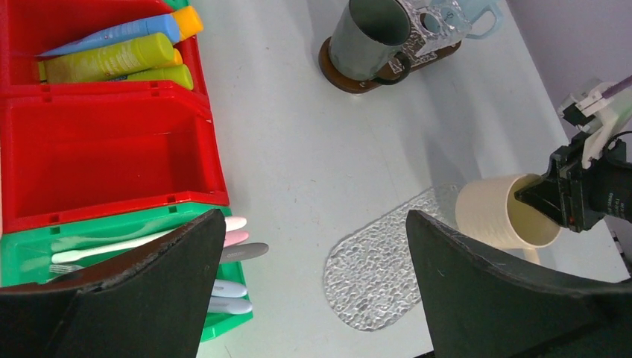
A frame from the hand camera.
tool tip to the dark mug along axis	14.6 inches
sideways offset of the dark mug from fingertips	right by 3.2 inches
